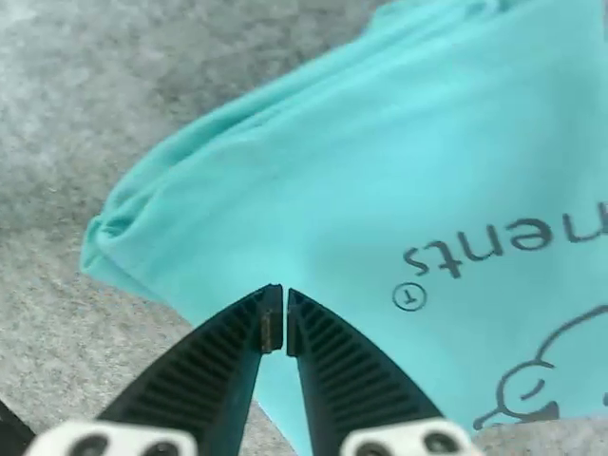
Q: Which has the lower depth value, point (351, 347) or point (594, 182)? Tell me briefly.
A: The nearer one is point (351, 347).
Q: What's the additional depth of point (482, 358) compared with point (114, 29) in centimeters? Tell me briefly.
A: 4.4 cm.
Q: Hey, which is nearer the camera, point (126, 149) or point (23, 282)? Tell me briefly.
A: That's point (126, 149).
